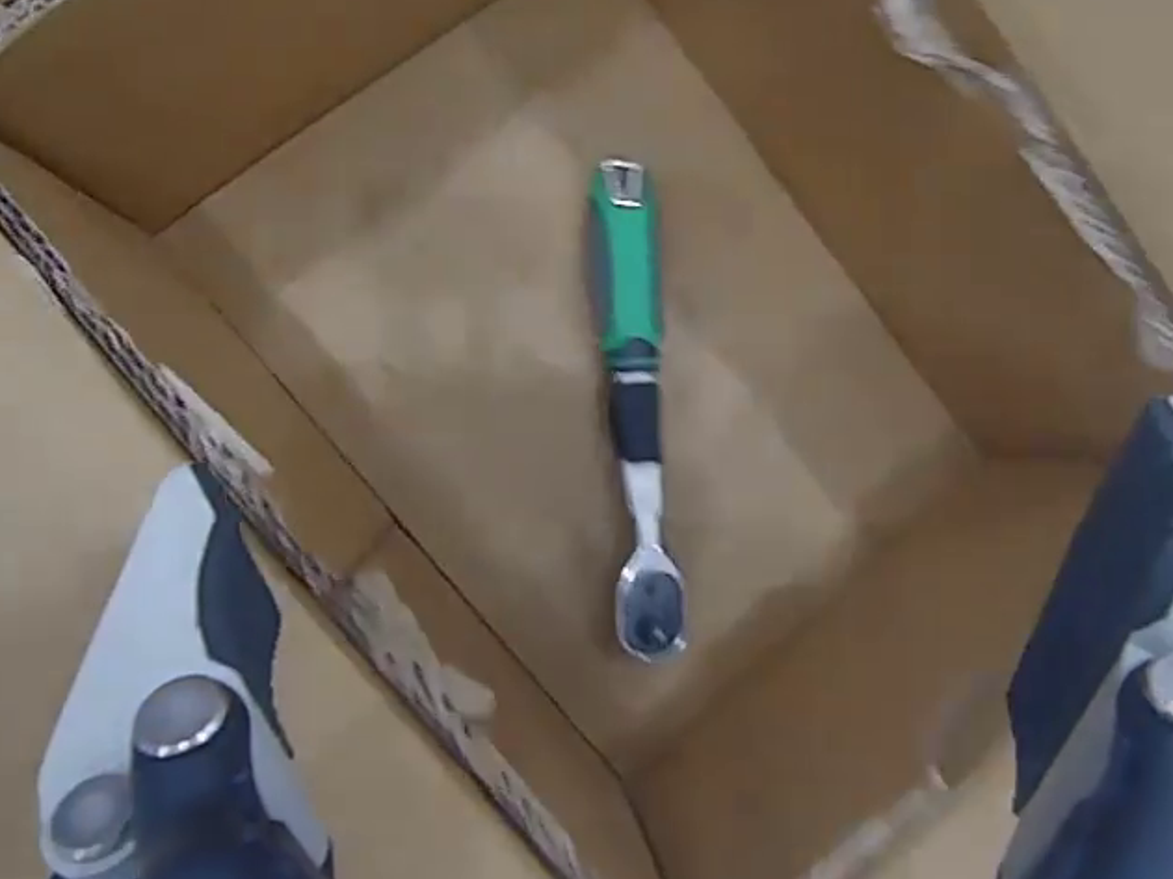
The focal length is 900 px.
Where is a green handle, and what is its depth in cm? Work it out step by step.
Position in the image: (629, 314)
Opposite edges: (616, 160), (631, 369)
Size in the image = √((631 - 616)² + (369 - 160)²) = 210 px
Real size ≈ 8.6 cm
Distance from the camera = focal length × real size / size in the image = 900 × 8.6 / 210 = 36.9 cm
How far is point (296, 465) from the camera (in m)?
0.265
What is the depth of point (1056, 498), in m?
0.336
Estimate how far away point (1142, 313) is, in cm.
26.9
